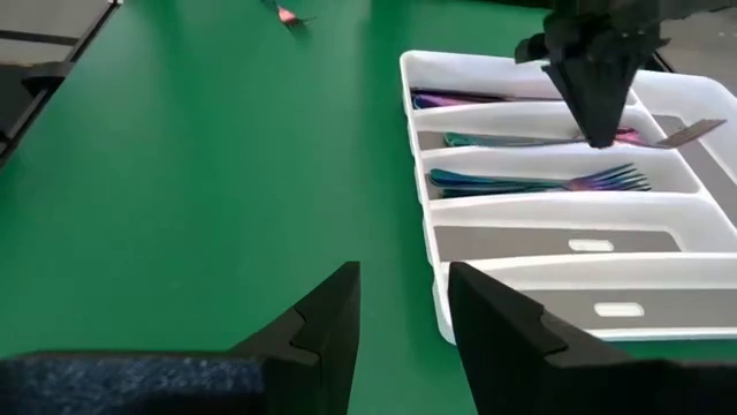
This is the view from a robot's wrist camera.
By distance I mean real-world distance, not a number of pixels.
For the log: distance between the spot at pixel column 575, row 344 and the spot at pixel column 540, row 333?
Approx. 0.5 cm.
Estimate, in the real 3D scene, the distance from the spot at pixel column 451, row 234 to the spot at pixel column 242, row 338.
Approx. 18.0 cm.
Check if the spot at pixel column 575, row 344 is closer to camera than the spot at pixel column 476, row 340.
Yep.
